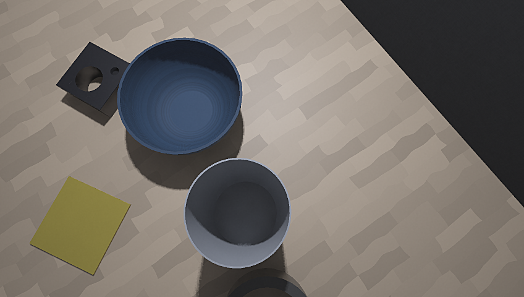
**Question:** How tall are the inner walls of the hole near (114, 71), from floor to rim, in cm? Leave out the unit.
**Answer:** 0.6

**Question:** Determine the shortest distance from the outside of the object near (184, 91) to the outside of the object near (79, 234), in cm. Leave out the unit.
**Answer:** 7.7

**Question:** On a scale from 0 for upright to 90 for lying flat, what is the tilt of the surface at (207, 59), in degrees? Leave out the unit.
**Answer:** 23

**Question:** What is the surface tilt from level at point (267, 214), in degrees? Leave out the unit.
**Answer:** 0

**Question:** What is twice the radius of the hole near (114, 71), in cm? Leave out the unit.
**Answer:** 1.1

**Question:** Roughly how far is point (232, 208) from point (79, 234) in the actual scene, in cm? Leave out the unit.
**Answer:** 17.7

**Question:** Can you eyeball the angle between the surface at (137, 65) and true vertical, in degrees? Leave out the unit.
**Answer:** 7

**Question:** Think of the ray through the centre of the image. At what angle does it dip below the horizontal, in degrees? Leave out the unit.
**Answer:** 77

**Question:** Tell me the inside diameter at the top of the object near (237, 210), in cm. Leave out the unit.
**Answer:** 8.1

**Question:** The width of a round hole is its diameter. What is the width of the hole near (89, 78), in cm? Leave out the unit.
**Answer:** 3.3

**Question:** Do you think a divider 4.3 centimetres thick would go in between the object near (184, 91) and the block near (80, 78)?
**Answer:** no

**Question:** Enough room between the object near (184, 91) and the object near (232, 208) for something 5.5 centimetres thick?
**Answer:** no

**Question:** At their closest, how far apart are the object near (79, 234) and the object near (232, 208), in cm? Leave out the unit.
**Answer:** 9.8

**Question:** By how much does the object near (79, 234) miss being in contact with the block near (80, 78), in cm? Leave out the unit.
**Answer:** 8.4

